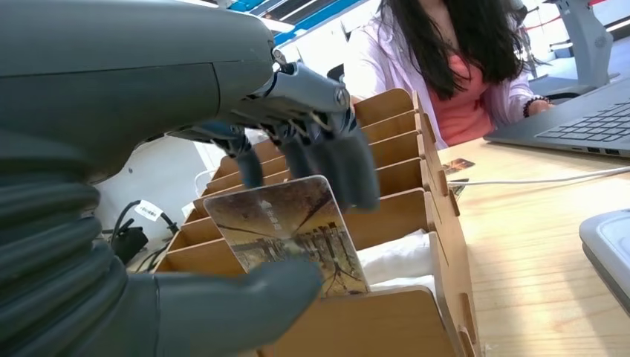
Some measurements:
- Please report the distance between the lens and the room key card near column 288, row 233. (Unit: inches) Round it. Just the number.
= 5
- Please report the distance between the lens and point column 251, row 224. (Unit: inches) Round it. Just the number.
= 5
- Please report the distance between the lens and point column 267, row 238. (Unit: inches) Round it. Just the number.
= 5
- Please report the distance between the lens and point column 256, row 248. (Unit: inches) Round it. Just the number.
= 5
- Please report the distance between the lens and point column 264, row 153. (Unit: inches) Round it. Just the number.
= 11
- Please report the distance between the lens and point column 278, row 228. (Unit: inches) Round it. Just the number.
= 5
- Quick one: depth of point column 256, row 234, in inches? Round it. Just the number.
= 5
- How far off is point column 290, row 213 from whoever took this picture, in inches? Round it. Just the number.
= 5
